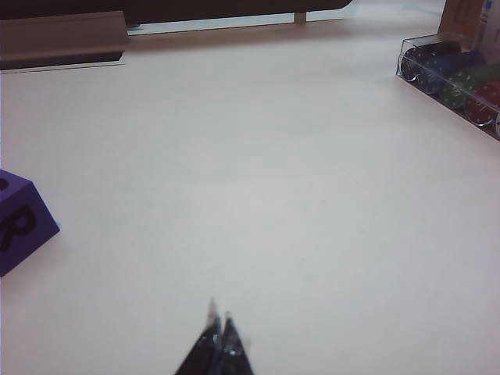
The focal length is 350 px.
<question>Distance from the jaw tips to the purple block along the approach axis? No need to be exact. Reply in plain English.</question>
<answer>In the gripper's forward direction, the gap from the tips to the purple block measures 14 centimeters.</answer>
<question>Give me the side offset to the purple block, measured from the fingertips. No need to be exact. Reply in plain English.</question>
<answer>Lining my fingers up with the purple block takes a sideways move of 16 centimeters left.</answer>
